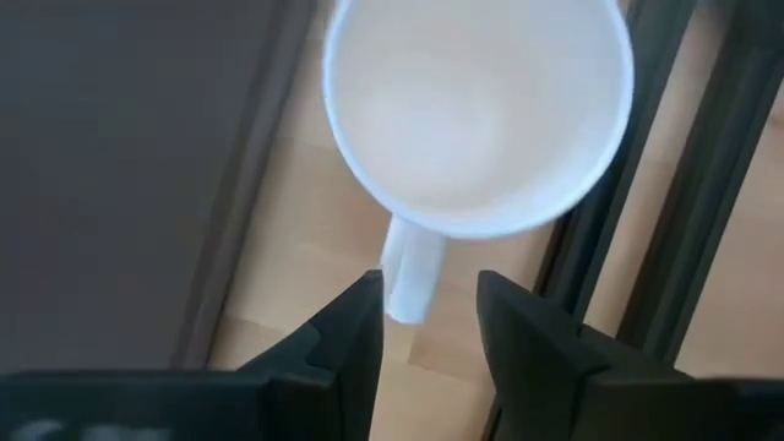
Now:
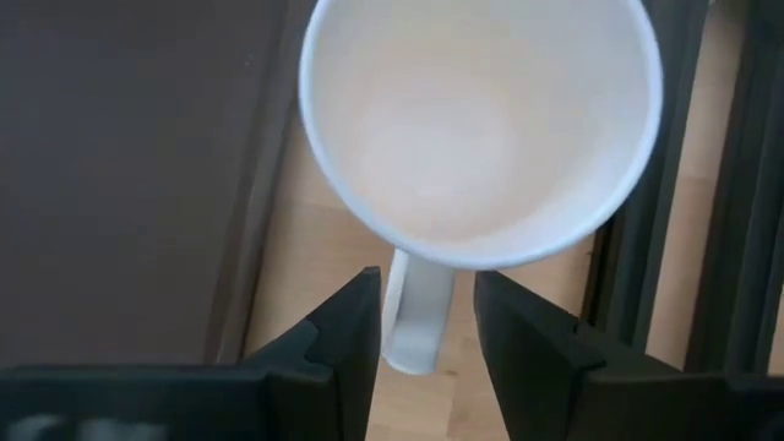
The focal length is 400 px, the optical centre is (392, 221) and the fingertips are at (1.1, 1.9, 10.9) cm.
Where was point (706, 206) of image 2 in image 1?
[663, 189]
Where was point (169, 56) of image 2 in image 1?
out of view
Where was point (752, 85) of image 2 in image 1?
[722, 82]
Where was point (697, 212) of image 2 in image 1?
[654, 195]
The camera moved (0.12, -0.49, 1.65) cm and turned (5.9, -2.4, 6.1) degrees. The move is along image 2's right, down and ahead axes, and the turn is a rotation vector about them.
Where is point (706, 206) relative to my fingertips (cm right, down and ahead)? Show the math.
Match in image 1: (663, 189)
Lens distortion: small
Corrected for the turn = (663, 189) rotated by (-5.9, 2.4, -6.1) degrees = (683, 200)
Disparity in x = 683 - 706 = -23 px
Pixels from centre = 683 - 392 = 291 px
Depth = (focal length · move right - pixels from centre · move ahead) / disparity = (400 · 0.12 - 291 · 1.65) / (-23) = (48 - 480.15) / (-23) = -432.15 / (-23) = 18.8 cm
Right of the camera ≈ 15.0 cm
Down from the camera ≈ -0.7 cm
Offset = (right, down, depth) - fingertips = (15.0, -0.7, 18.8) - (1.1, 1.9, 10.9) = (13.9, -2.6, 7.9) cm
Between the fingers? no
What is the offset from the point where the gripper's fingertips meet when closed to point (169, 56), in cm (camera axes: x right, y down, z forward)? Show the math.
Match in image 1: out of view, so can't triangulate
Depth by eye ≈ 17.1 cm
Right of the camera ≈ -9.7 cm
Down from the camera ≈ -7.1 cm
Offset = (right, down, depth) - fingertips = (-9.7, -7.1, 17.1) - (1.1, 1.9, 10.9) = (-10.8, -9.0, 6.2) cm
Between the fingers? no
